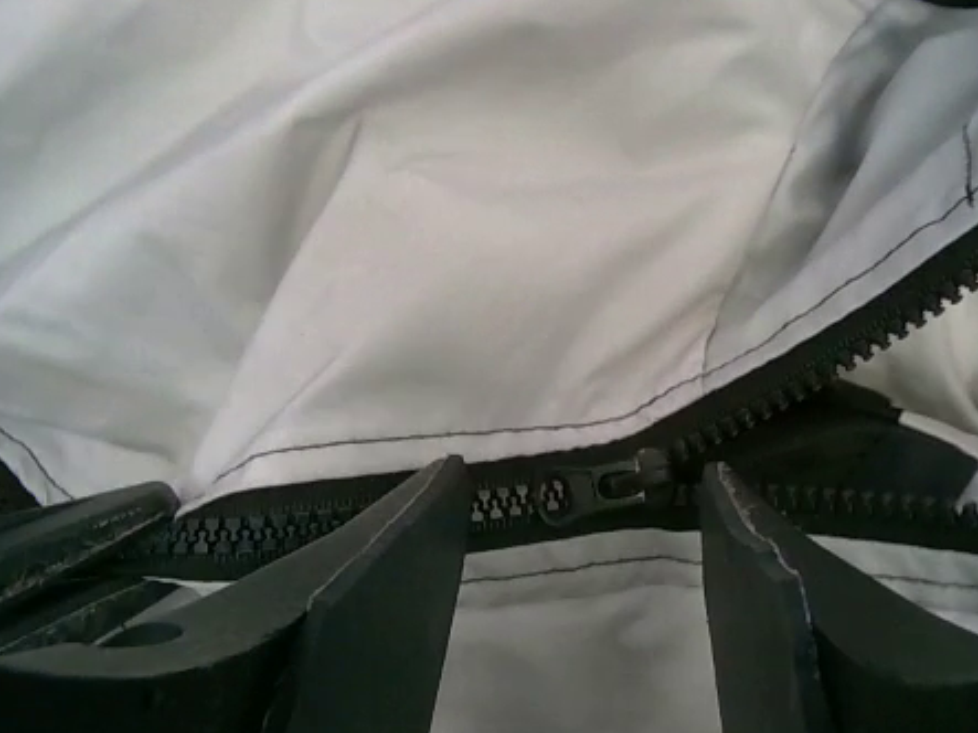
If the robot picked up the zipper at (634, 482), which horizontal direction would it need to carry it to reach the jacket at (356, 162)?
Left

When the zipper at (634, 482) is moved to the jacket at (356, 162), is the motion up or down in the image?
Up

